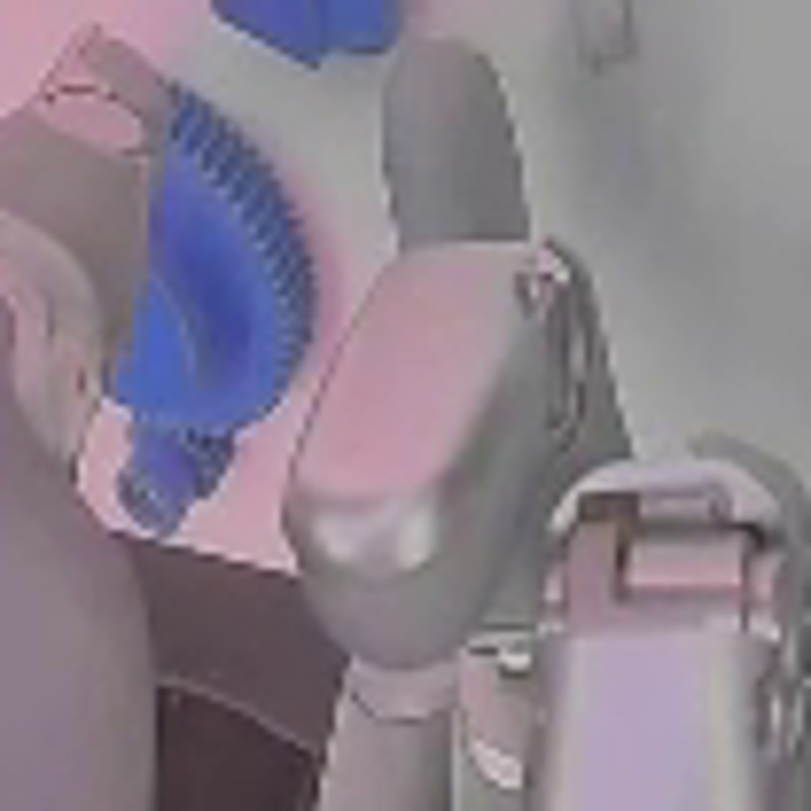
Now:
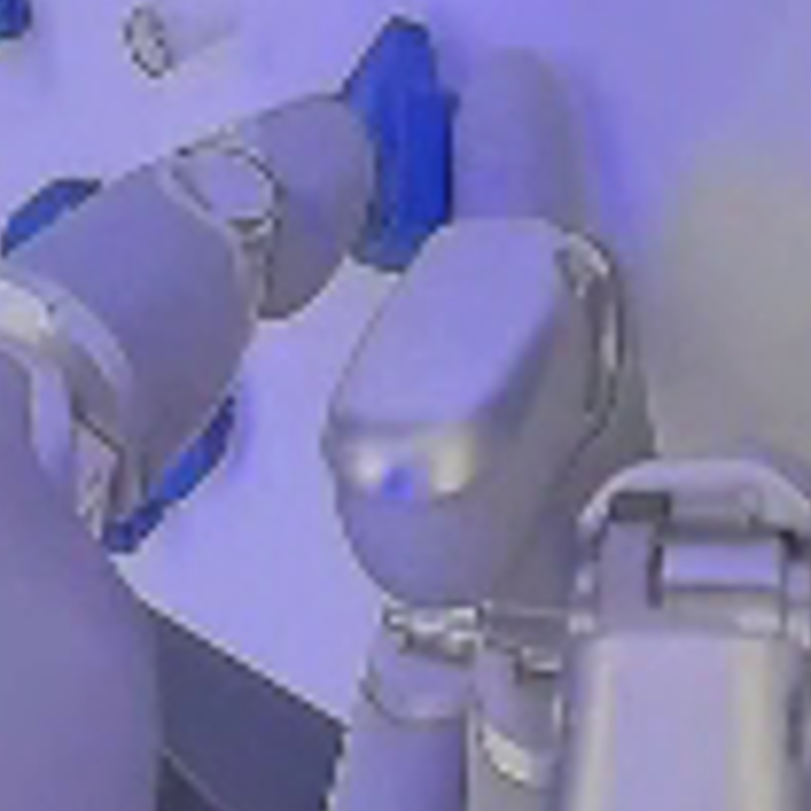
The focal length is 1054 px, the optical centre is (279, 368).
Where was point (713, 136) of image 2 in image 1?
out of view
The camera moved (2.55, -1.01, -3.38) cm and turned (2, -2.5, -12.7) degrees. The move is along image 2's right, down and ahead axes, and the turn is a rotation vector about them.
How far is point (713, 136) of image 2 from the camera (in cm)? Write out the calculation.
In image 1: out of view, so can't triangulate
Estimated depth ≈ 12.3 cm
